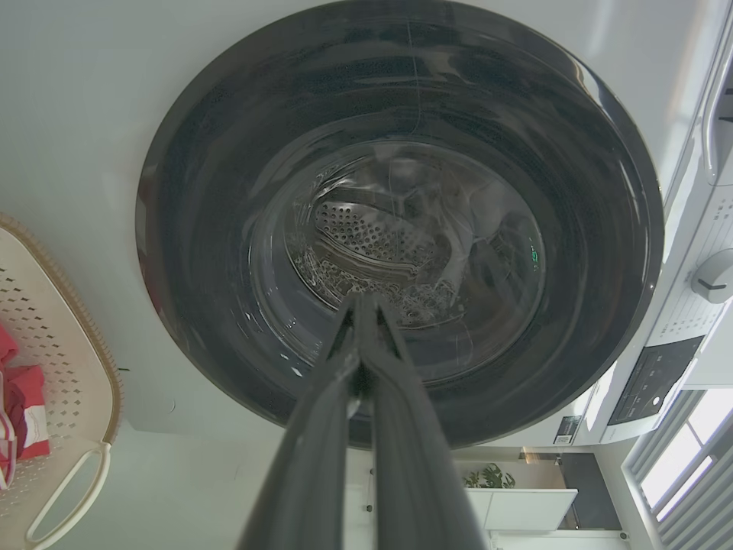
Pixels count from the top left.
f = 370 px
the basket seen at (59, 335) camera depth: 383 mm
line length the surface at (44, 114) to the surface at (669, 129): 553 mm
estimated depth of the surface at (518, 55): 264 mm
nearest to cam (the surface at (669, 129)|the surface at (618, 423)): the surface at (669, 129)
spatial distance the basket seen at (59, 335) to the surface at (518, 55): 504 mm
